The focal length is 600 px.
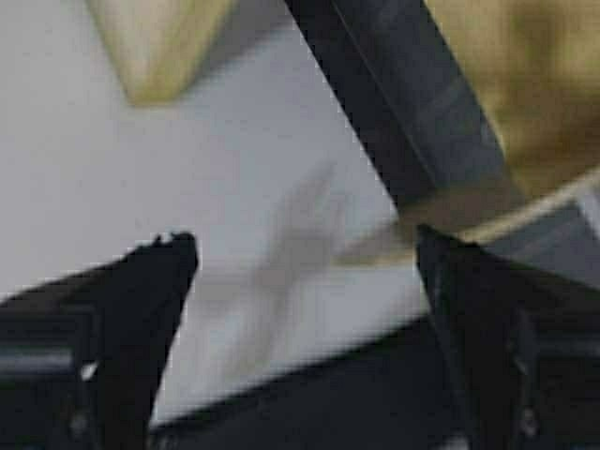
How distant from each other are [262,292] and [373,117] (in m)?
0.562

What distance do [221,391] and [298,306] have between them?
20.4 cm

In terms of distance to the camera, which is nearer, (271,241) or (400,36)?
(271,241)

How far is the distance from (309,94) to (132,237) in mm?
553

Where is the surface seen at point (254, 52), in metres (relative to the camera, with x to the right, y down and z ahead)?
(-0.150, -0.331, 1.250)

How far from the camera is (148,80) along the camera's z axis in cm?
99.2

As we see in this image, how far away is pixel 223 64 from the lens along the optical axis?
3.890 ft

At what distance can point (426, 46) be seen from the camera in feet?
4.552

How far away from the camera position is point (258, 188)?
1.075m

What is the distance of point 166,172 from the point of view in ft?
3.203

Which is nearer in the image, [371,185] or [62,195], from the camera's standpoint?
[62,195]

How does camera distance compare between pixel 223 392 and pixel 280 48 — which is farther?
pixel 280 48

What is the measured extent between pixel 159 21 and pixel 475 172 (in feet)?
2.403

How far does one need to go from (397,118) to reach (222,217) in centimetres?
59.1

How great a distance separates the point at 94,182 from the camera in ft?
2.961

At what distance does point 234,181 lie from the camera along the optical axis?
1053mm

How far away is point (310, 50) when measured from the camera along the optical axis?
1.381 meters

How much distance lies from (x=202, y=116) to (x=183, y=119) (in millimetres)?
48

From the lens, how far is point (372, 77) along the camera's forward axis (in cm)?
144.8

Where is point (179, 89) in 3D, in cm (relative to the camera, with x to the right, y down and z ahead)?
(-26.4, -21.9, 108.1)

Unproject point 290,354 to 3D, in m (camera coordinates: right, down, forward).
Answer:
(-0.059, 0.226, 0.958)
